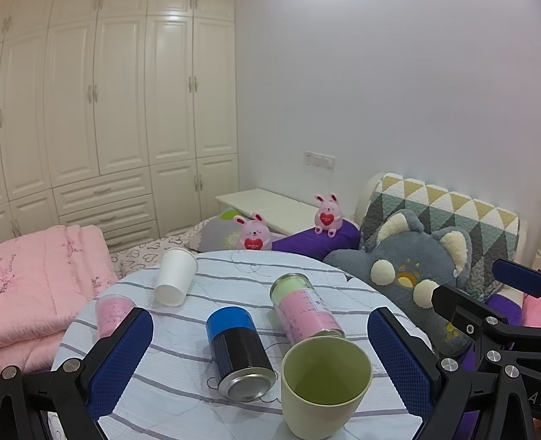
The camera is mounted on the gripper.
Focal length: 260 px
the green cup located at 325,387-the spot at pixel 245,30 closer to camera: green cup located at 325,387
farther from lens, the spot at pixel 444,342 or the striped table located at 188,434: spot at pixel 444,342
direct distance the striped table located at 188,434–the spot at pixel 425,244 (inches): 33
